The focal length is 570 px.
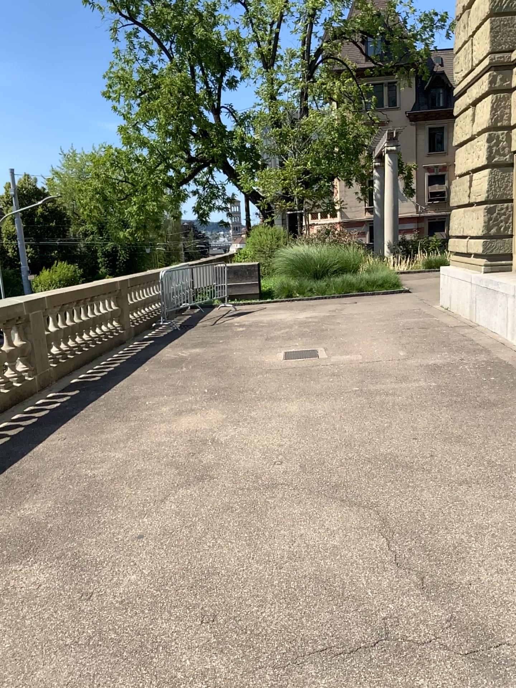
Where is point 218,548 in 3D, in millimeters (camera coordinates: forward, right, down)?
(2912, -199, 1075)

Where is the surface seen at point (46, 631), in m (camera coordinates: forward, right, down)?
(2.38, -0.88, 1.23)

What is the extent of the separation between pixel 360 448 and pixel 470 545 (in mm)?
1357

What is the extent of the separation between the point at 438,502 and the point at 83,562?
1.90 meters

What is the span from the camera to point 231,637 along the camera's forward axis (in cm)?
224

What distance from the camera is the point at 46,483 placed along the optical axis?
3920 mm

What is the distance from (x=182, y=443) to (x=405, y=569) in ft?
7.41

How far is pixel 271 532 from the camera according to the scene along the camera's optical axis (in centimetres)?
302

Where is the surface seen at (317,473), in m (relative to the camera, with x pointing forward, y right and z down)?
(3.70, 0.39, 0.88)

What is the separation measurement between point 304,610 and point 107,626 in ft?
2.69

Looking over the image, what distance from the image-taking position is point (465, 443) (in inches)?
154

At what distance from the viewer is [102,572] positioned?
110 inches

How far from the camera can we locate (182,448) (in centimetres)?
434

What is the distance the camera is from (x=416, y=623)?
87.8 inches

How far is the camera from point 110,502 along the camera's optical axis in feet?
11.6

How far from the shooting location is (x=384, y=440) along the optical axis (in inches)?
162
